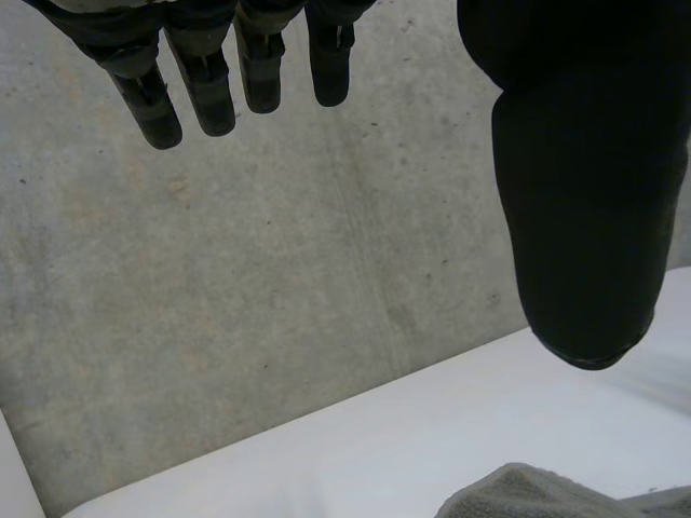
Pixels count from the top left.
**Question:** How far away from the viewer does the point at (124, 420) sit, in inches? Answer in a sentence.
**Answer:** The estimated depth of the point at (124, 420) from the camera is 25.0in.

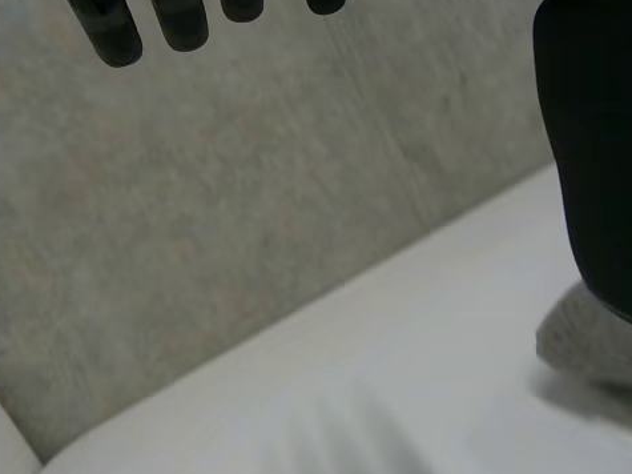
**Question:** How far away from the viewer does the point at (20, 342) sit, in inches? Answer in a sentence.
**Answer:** The estimated depth of the point at (20, 342) from the camera is 25.4in.

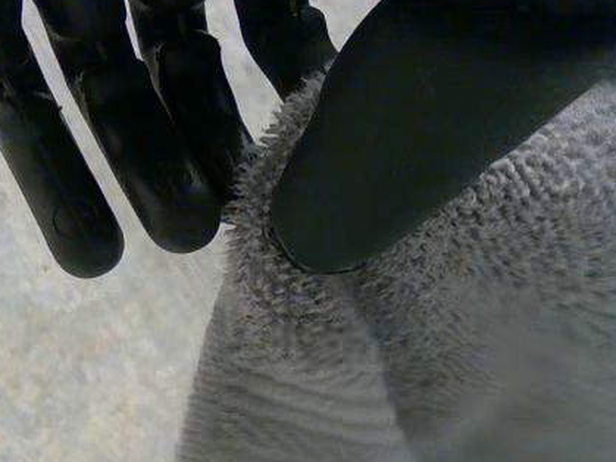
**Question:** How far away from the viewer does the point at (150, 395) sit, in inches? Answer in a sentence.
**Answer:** The estimated depth of the point at (150, 395) from the camera is 24.9in.

